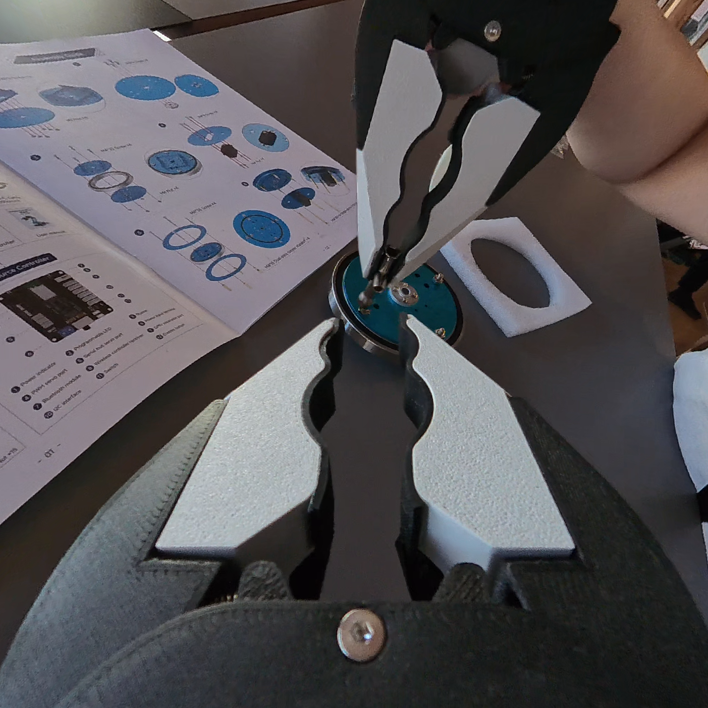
1. As seen in the photo, which lies farther from the camera: the spot at [357, 484] or the spot at [402, 360]?
the spot at [357, 484]
2. What's the range from the camera to the spot at [458, 68]?
about 16.6cm
3. If I drew a straight line from the spot at [499, 226] to the spot at [458, 68], how long would it be?
about 23.4cm
4. What depth does the camera see the spot at [58, 125] at?
about 28.0cm
5. Which is nearer to us in this shot, the spot at [426, 168] or the spot at [359, 142]?
the spot at [359, 142]
